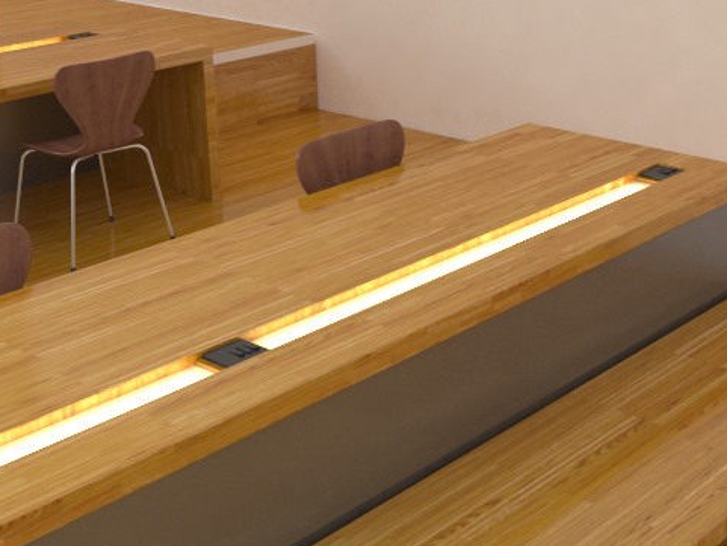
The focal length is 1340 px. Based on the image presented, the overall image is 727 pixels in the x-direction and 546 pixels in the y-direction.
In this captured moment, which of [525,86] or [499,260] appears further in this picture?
[525,86]

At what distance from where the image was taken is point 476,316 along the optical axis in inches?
104

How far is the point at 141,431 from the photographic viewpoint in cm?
218

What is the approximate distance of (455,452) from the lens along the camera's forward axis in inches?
106

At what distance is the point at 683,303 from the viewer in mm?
3253

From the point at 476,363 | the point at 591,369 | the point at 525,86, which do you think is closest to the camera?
the point at 476,363

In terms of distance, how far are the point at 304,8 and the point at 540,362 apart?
397 cm

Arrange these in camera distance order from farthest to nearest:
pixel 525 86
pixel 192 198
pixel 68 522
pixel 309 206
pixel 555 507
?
pixel 525 86, pixel 192 198, pixel 309 206, pixel 555 507, pixel 68 522

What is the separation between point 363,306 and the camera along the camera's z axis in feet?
8.78

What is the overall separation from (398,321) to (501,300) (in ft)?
0.82

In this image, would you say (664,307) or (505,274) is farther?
(664,307)

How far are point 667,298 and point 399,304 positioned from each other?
2.85ft

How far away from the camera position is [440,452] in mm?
2664

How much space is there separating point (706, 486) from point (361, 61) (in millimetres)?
4073

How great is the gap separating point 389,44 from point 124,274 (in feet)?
11.6

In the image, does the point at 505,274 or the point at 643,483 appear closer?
the point at 643,483

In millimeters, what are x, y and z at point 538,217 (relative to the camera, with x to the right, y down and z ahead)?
(410, -130, 3118)

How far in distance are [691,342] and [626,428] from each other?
474 mm

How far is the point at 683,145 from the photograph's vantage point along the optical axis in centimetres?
517

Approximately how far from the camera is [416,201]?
3.22 metres

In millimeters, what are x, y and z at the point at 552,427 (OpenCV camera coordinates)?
(392, 319, 2786)

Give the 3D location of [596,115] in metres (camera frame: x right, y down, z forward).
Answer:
(0.96, -0.64, 5.43)

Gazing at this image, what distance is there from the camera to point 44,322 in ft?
8.55
